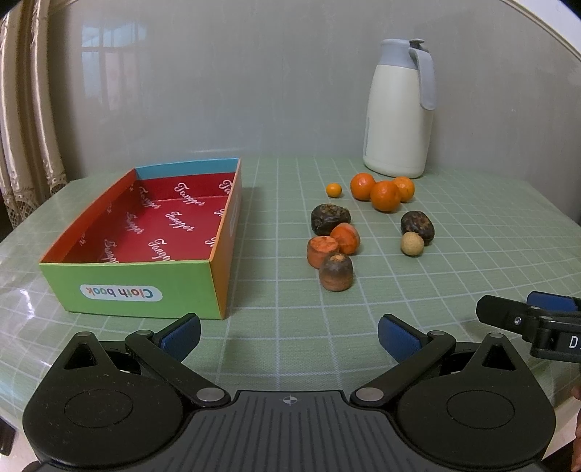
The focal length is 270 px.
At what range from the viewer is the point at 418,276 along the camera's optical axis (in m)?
0.24

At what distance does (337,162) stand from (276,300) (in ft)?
1.28

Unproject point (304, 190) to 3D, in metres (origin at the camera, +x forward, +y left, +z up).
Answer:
(0.403, -0.022, 0.092)

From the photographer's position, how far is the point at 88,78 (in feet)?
1.36

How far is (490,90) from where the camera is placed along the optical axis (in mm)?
442

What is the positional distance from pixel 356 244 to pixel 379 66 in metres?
0.35

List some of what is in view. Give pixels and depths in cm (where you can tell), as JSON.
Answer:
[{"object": "colourful cardboard box", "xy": [152, 250], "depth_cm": 26.8}, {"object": "brownish chunk", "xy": [336, 272], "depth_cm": 21.9}, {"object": "cream thermos jug", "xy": [397, 116], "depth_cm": 39.6}, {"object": "pale round fruit", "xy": [412, 243], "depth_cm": 25.5}, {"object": "tiny orange fruit", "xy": [333, 190], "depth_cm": 37.5}, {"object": "curtain", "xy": [28, 108]}]

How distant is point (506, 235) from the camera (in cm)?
30.6

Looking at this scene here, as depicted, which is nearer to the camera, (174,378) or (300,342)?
(174,378)

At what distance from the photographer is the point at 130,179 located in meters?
0.33

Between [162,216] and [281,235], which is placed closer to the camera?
[281,235]

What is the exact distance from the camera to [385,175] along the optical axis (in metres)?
0.47

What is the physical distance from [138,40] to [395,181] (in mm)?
605

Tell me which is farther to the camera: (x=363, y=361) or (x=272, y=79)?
(x=272, y=79)

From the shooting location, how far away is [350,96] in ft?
1.59

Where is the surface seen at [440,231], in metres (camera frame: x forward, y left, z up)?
(0.312, -0.195, 0.026)

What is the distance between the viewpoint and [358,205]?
36.4 centimetres

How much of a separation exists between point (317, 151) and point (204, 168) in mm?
287
